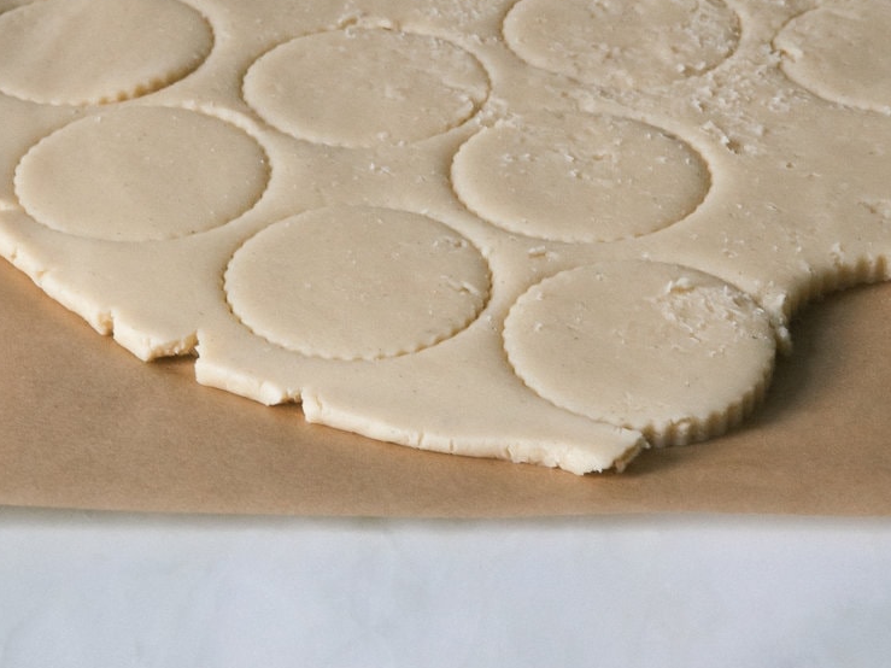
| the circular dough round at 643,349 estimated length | 6.4 cm |
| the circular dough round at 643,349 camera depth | 64.4 cm |
